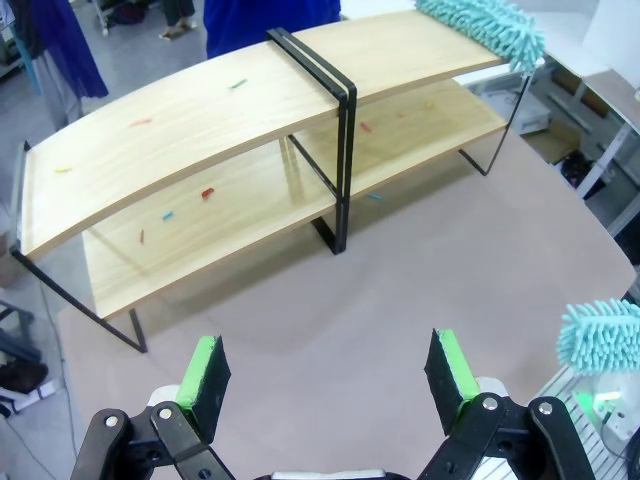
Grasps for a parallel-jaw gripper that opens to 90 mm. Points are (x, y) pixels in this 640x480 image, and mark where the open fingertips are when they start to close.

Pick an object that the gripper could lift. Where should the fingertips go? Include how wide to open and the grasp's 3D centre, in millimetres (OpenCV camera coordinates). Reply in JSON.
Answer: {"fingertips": [[285, 71], [333, 59]], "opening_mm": 68, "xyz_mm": [-13, -232, 428]}

